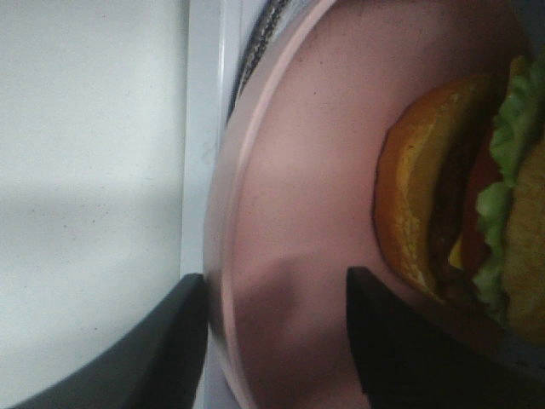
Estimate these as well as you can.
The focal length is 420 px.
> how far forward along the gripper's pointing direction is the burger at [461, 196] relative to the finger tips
4.8 cm
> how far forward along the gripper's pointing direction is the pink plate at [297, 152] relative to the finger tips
4.3 cm
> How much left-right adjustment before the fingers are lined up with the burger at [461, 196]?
right: 7.2 cm
